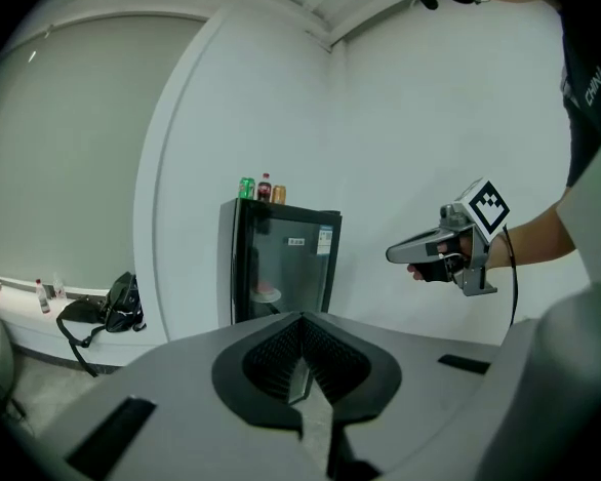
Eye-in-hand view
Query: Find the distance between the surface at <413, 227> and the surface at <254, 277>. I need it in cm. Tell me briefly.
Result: Straight-line distance, the surface at <413, 227> to the surface at <254, 277>: 70.8 centimetres.
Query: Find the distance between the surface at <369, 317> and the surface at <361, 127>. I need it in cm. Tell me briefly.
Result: Straight-line distance, the surface at <369, 317> to the surface at <361, 127>: 114.2 centimetres.
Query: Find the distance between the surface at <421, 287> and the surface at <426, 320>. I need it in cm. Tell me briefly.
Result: Straight-line distance, the surface at <421, 287> to the surface at <426, 320>: 15.9 centimetres.
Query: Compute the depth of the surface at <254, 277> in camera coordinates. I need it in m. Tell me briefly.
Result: From the lens, the surface at <254, 277> is about 0.435 metres away.
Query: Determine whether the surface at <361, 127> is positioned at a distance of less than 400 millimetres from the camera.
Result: no
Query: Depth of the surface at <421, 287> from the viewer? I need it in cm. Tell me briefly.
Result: The distance between the lens and the surface at <421, 287> is 58.6 centimetres.
